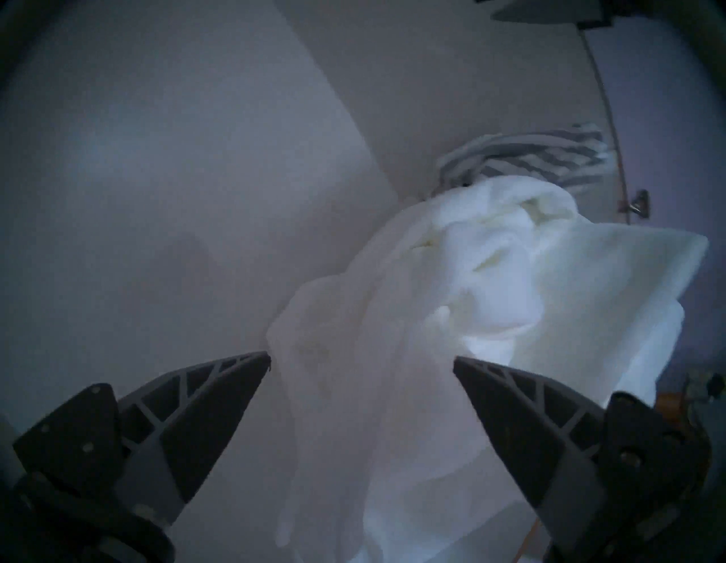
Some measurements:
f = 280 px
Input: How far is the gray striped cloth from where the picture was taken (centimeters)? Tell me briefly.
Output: Looks like 34.7 cm.
